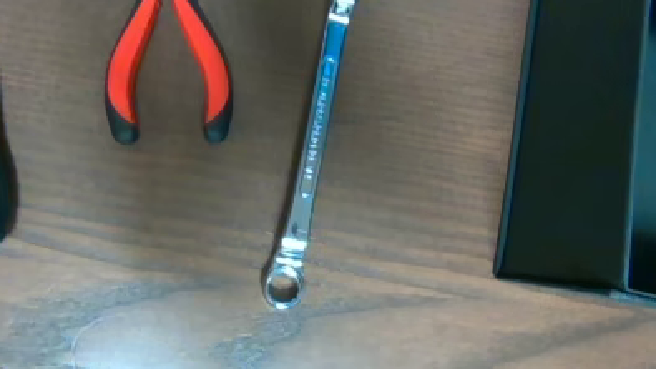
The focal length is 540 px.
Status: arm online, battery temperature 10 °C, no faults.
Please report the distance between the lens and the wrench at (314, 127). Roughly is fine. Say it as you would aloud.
Twenty-five centimetres
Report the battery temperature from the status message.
10 °C
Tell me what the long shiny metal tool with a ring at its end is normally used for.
Turning nuts and bolts
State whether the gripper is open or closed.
I can't tell whether the gripper is open or closed, because its jaws aren't clearly visible.
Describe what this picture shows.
A wood-grain surface holds a shiny metal wrench, a tool with red and black handles, and a black box-like object at the right, with part of a dark object at the left edge.
